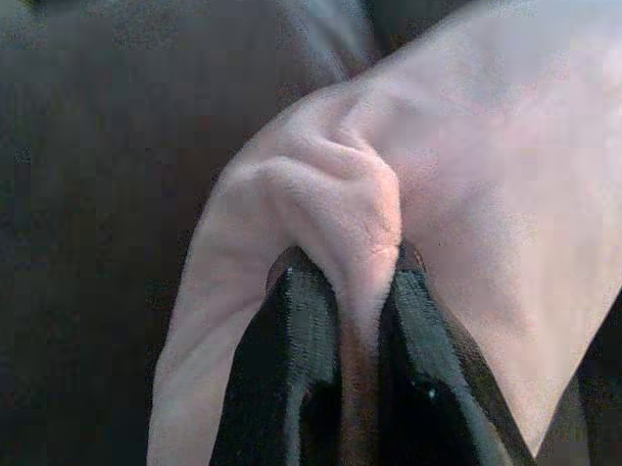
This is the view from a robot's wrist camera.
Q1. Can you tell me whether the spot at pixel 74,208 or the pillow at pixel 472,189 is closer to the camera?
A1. the pillow at pixel 472,189

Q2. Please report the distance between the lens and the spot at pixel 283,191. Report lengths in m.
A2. 0.087 meters

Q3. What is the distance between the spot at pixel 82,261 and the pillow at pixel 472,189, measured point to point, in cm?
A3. 16.5 centimeters

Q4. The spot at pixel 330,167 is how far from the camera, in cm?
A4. 9.0 centimeters

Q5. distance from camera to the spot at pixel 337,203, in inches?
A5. 3.0 inches

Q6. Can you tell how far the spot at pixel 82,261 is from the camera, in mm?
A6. 183 millimeters

